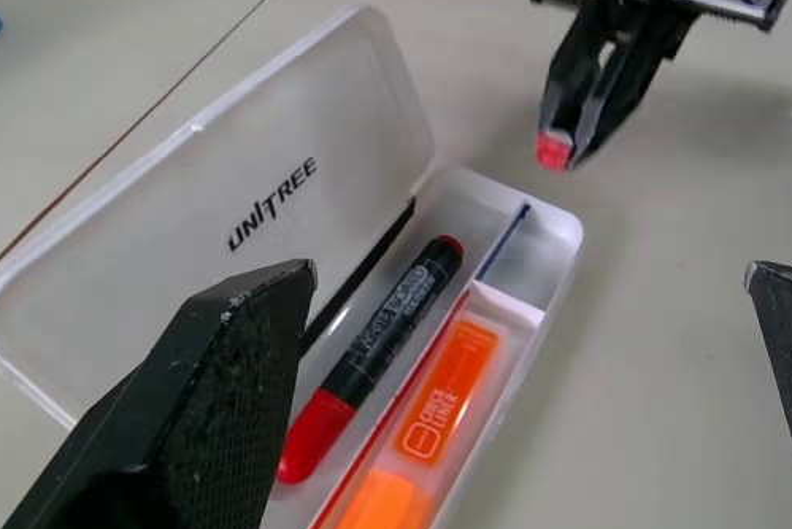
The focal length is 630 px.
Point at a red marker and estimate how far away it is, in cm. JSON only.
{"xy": [348, 385], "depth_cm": 24.0}
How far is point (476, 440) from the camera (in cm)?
24.3
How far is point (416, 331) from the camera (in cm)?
27.7
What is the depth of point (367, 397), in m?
0.25
